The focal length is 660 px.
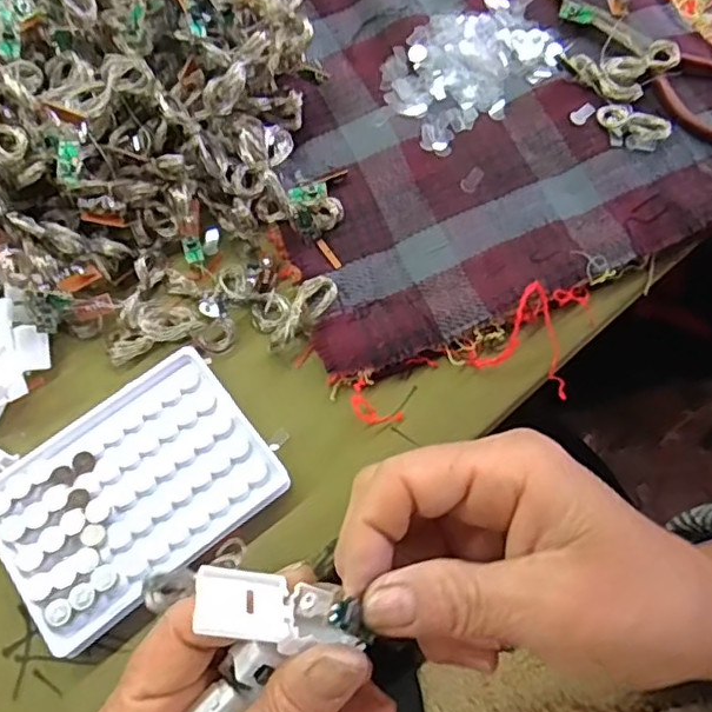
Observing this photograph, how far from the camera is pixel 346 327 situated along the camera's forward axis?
1.191ft

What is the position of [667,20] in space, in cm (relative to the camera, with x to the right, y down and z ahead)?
(21.6, -23.2, 44.3)

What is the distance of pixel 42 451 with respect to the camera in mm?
341

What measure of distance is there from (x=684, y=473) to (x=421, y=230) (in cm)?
93.5

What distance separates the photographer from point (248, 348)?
377 mm

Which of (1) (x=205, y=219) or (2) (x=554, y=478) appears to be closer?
(2) (x=554, y=478)

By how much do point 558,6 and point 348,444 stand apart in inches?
12.99

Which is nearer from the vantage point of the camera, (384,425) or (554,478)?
(554,478)

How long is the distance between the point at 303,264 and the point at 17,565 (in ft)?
0.69

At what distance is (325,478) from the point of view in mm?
346

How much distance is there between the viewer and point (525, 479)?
197 mm

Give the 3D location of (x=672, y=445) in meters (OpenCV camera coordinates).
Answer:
(0.529, 0.149, 1.103)

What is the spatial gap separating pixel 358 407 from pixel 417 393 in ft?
0.12

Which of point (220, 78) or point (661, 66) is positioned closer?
point (220, 78)

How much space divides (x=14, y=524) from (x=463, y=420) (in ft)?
0.76

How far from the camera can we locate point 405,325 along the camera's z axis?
359 millimetres

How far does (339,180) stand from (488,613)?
27.6 cm

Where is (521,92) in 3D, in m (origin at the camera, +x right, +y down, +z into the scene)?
(0.107, -0.171, 0.419)

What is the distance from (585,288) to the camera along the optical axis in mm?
376

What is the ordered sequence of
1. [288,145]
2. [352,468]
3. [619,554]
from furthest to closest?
1. [288,145]
2. [352,468]
3. [619,554]

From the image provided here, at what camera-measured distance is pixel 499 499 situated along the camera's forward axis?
199mm

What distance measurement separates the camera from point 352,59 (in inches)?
17.15

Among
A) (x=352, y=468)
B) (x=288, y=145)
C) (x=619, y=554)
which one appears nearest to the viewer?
(x=619, y=554)
